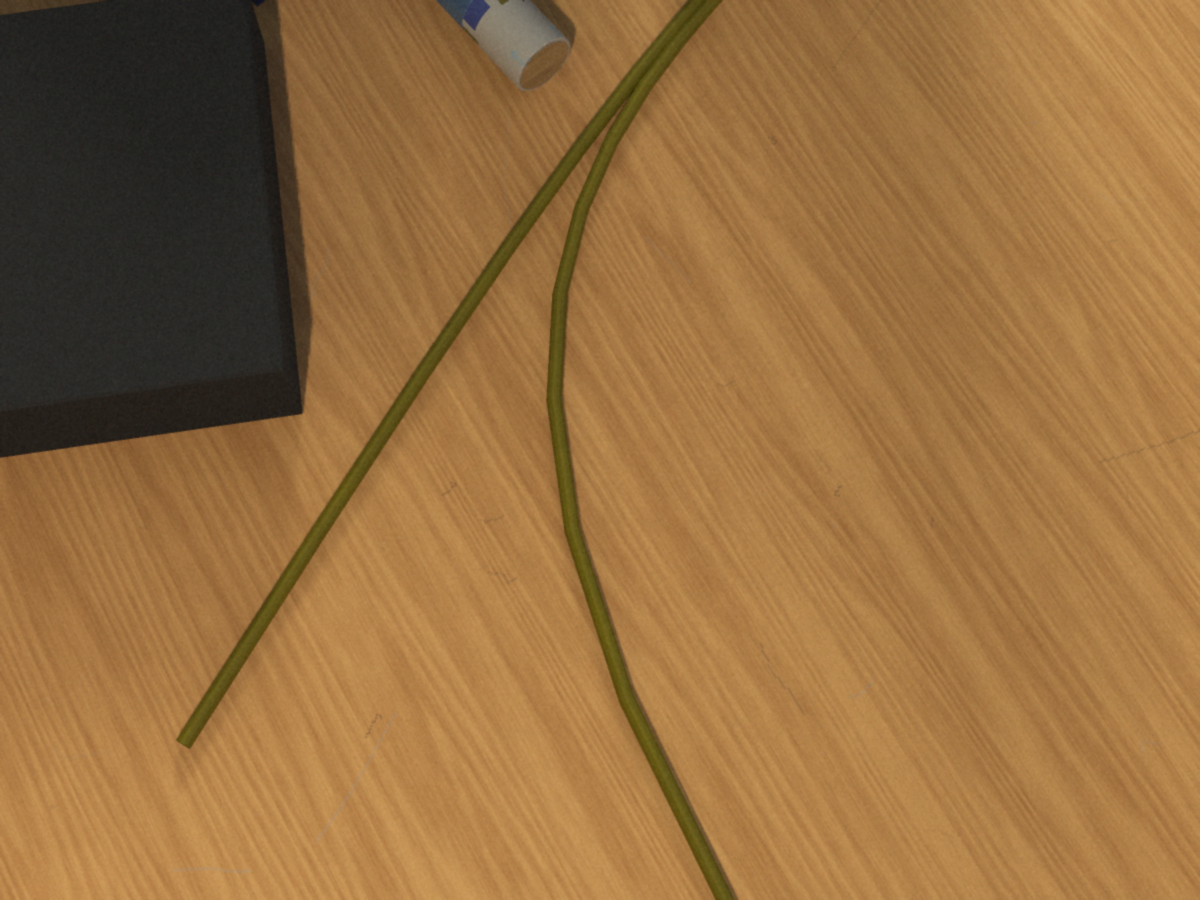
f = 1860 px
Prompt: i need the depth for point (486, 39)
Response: 22.3 in

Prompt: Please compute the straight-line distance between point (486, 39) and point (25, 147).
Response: 5.5 in

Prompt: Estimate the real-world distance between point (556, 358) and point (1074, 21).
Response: 7.8 in

